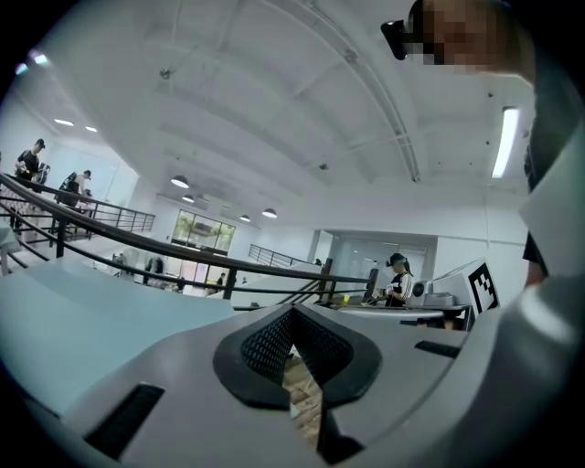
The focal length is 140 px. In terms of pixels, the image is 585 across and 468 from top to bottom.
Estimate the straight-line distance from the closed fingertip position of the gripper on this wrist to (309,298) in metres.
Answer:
3.940

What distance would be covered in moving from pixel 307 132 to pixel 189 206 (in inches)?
271.16

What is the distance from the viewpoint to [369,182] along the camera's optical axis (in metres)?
3.431

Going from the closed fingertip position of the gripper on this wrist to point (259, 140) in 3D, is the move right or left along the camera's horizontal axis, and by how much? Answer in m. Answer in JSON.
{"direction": "left", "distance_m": 0.888}

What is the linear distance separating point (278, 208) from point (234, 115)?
4.868 m

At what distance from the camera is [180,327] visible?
0.453 metres

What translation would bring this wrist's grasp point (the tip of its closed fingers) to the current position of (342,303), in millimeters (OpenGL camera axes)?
(685, -888, -1610)

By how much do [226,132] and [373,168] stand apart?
4.089 m

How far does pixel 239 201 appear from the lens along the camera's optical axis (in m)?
6.832

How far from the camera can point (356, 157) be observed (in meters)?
2.902

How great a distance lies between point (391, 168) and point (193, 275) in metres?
10.294

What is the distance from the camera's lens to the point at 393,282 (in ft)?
4.951

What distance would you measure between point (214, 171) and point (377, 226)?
6.122 meters

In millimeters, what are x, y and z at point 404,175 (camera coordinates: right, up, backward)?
(2879, 1501, -2799)

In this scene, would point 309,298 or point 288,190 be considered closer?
point 309,298

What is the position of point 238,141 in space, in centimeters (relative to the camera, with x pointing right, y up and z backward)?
(-155.5, 271.5, -341.8)

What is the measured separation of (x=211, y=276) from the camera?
297.59 inches

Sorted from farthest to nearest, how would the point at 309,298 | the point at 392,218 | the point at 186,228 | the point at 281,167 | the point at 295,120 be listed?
the point at 186,228
the point at 281,167
the point at 309,298
the point at 392,218
the point at 295,120

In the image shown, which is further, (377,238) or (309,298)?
(377,238)

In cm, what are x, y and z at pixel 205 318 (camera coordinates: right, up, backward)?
(-46.2, -45.0, -60.1)

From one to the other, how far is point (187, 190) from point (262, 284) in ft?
21.364

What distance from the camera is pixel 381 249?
4.623 meters

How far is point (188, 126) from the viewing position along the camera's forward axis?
2834mm

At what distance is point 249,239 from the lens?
22.608 ft

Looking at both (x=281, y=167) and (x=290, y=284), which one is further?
(x=281, y=167)

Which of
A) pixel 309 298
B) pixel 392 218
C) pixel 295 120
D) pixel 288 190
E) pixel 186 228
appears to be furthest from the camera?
pixel 186 228

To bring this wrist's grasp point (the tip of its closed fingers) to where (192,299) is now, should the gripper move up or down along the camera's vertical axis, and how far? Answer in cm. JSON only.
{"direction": "down", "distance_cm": 37.0}
